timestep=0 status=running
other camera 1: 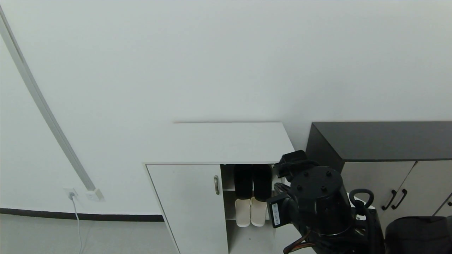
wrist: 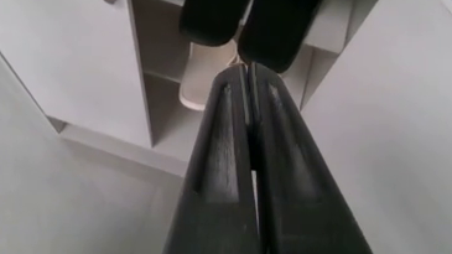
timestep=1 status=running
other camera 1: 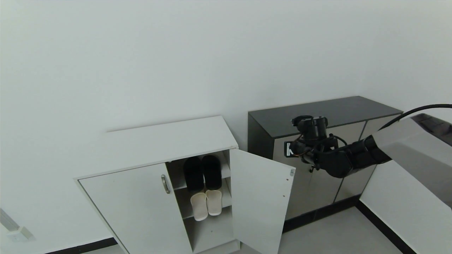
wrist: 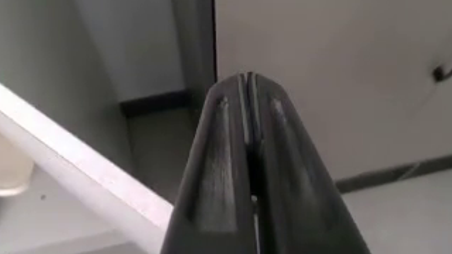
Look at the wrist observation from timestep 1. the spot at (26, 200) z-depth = 0.944 meters
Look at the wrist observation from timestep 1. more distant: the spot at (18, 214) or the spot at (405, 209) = the spot at (405, 209)
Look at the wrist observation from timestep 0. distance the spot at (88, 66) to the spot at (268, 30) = 0.335 meters
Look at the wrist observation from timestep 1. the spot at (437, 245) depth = 1.083 meters
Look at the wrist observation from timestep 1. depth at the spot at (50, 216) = 0.944 meters
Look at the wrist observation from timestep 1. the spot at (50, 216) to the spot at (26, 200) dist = 0.061 meters
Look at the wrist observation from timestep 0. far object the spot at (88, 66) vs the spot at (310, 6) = the spot at (88, 66)
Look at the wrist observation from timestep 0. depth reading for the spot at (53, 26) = 0.584 meters
